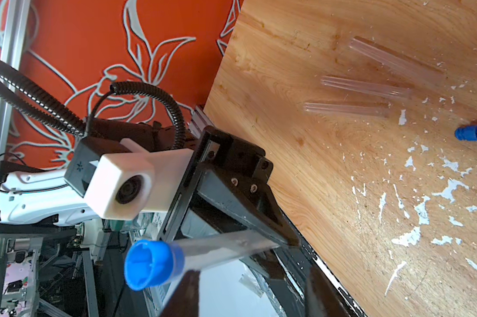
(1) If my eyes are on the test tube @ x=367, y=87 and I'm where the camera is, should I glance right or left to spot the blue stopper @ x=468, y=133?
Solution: right
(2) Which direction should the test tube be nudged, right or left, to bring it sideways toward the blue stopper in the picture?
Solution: right
